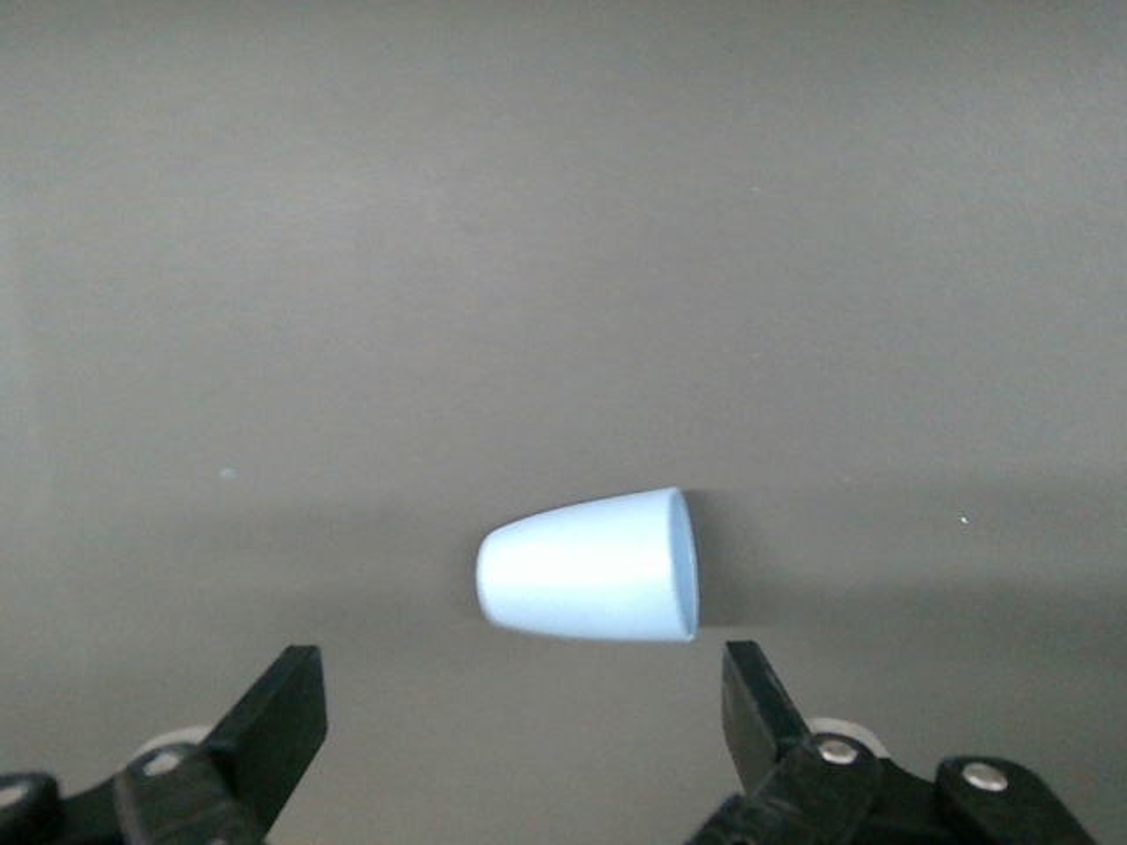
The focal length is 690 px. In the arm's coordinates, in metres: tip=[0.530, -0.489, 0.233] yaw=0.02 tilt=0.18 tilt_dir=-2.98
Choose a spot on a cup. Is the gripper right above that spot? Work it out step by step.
Cup: at (592, 571)
Where the gripper would land: (617, 507)
Error right in the picture ≈ -0.010 m
Error up in the picture ≈ -0.026 m
Picture right, in the arm's axes = (cos(yaw), sin(yaw)) = (cos(0.02), sin(0.02)) = (1.000, 0.020)
Picture up, in the arm's axes = (-sin(yaw), cos(yaw)) = (-0.020, 1.000)
Move = error right * picture right + error up * picture up = -0.010 * (1.000, 0.020) + (-0.026) * (-0.020, 1.000) = (-0.009, -0.026) m
New position = tip + move = (0.530, -0.489) + (-0.009, -0.026) = (0.521, -0.515) m
Distance to move = sqrt((-0.009)^2 + (-0.026)^2) = 0.028 m
Lined up (within 0.02 m)? 0.028 >= 0.02, so no
